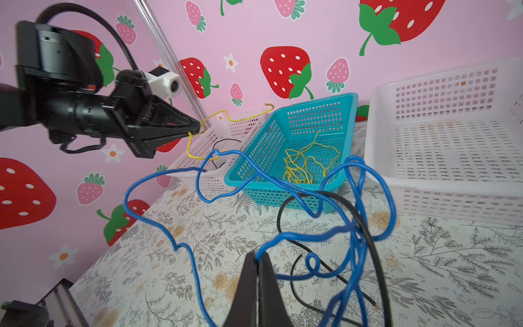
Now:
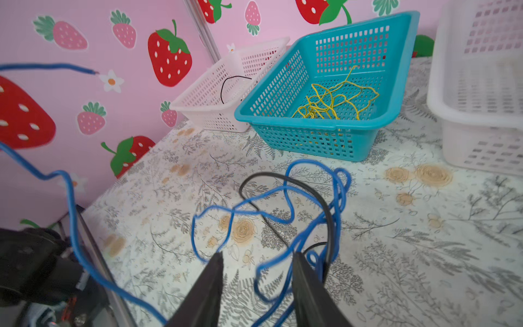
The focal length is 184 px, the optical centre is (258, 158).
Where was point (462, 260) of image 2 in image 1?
[412, 293]
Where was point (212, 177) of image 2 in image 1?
[206, 237]
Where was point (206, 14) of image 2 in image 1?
[197, 92]
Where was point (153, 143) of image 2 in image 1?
[147, 206]
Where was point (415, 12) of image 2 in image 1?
[355, 94]
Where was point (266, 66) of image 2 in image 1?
[250, 132]
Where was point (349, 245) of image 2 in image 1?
[327, 291]
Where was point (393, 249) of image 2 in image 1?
[362, 290]
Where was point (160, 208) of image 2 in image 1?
[155, 273]
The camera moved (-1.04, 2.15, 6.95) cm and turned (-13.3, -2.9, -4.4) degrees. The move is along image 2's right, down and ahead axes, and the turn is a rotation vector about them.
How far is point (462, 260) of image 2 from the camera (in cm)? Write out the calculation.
Same point in image 1: (412, 293)
Lens distortion: small, but non-square pixels can throw off triangulation
Depth ≈ 19.0 cm
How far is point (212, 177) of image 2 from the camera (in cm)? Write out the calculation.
Same point in image 1: (206, 237)
Lens distortion: small, but non-square pixels can throw off triangulation
Depth ≈ 42.1 cm
